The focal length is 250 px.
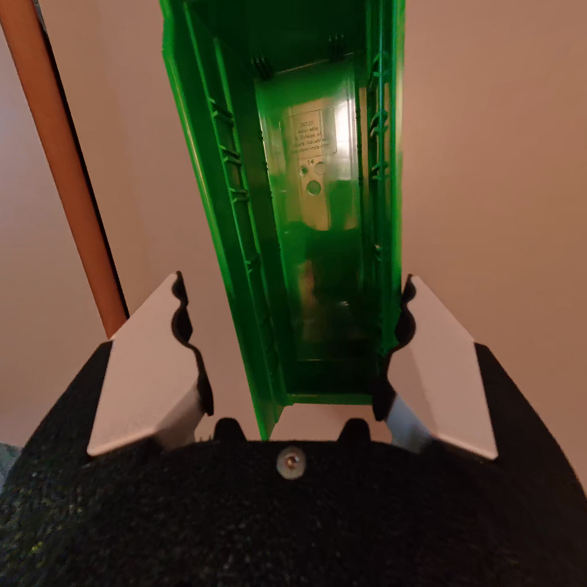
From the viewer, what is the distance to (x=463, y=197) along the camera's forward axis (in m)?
0.197

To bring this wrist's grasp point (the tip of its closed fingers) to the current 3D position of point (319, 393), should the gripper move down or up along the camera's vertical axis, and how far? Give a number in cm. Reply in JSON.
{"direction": "down", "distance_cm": 10.8}

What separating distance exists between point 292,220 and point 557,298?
23.8 centimetres

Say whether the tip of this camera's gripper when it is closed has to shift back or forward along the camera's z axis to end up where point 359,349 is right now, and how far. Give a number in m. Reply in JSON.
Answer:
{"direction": "forward", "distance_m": 0.093}

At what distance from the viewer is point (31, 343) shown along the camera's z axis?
32.3cm

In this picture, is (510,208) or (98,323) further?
(98,323)

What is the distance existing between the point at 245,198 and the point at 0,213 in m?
0.283

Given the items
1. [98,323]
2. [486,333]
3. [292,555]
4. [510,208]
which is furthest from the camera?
[98,323]

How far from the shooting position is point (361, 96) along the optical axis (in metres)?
0.179

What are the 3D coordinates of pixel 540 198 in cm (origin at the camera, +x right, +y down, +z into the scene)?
(18.9, -7.2, 18.8)

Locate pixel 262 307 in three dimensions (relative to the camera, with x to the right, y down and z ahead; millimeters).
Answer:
(-24, 11, 192)

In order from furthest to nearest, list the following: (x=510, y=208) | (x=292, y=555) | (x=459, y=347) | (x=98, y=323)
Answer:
(x=98, y=323) → (x=510, y=208) → (x=459, y=347) → (x=292, y=555)

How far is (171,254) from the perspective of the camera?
264mm

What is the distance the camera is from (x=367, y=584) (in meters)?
0.037

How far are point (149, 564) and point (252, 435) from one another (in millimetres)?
342

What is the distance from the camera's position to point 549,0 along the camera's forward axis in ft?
0.496

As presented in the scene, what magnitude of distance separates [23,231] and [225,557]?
0.365m

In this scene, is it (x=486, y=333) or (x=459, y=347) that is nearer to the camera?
(x=459, y=347)

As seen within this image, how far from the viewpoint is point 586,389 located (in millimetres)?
235

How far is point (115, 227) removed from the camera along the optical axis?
264 millimetres

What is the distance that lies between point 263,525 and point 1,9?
368 mm

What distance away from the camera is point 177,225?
25.0cm

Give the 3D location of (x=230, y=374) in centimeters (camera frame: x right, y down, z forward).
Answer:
(-7.9, 10.2, 31.0)

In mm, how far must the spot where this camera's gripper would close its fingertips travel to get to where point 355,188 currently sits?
101

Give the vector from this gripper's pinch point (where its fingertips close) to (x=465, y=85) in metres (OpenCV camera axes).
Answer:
(0.120, -0.131, 0.020)

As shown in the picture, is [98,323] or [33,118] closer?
[33,118]
